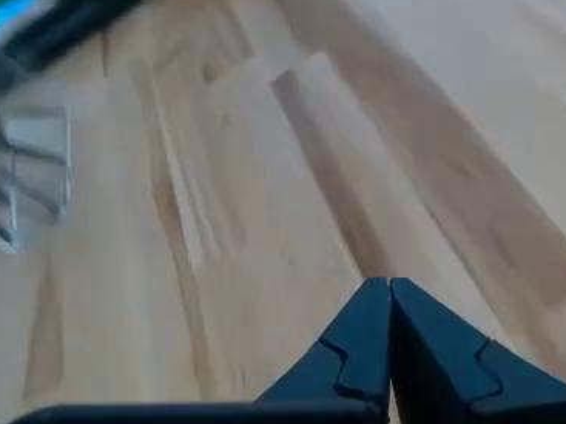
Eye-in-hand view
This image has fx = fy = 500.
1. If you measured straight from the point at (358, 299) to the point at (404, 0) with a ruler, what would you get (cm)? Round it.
30 cm
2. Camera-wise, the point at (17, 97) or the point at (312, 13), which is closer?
The point at (312, 13)
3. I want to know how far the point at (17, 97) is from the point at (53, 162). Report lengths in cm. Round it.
16 cm
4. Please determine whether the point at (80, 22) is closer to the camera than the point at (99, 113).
No
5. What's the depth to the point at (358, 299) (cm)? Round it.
9 cm
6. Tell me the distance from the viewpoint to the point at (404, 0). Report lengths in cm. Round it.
33 cm
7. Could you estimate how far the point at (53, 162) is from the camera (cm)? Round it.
40 cm
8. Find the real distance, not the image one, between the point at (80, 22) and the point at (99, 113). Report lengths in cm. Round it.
14 cm
